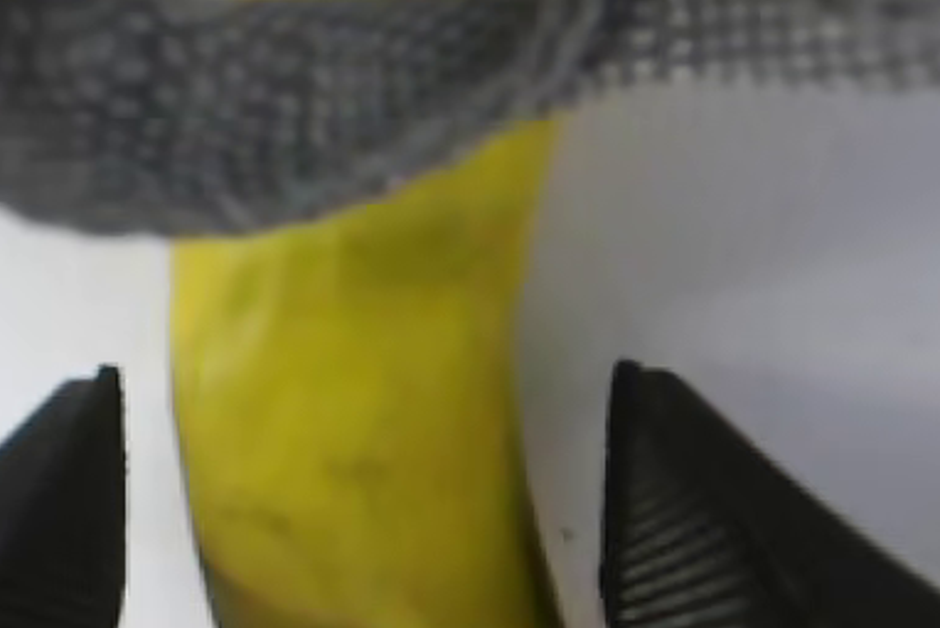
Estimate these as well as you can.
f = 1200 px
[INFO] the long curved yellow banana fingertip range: 0.6 inches
